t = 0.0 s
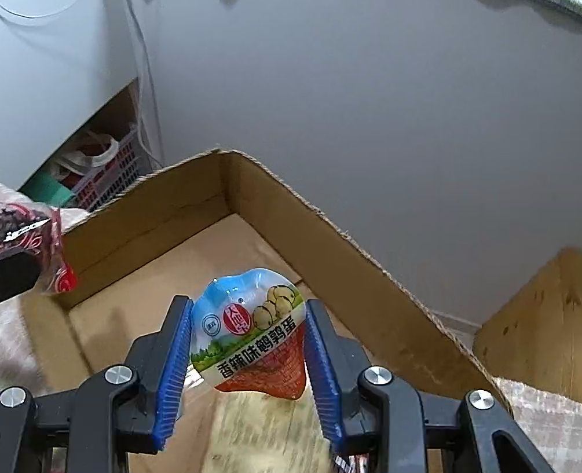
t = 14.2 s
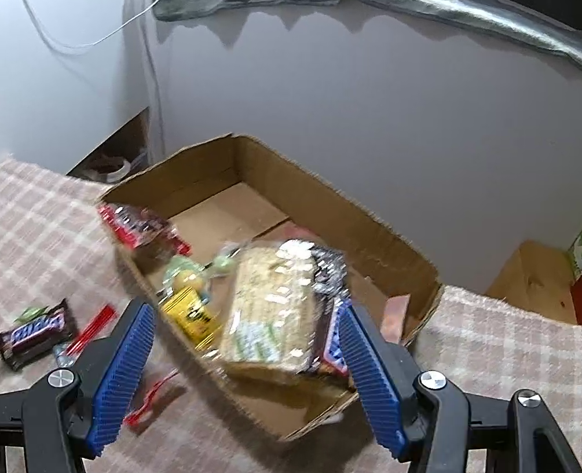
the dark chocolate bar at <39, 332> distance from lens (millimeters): 232
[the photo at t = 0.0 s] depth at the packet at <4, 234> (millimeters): 115
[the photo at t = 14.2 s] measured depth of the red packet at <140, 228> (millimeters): 267
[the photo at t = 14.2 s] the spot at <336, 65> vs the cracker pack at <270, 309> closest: cracker pack at <270, 309>
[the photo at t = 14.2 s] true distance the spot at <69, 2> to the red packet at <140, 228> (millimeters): 525
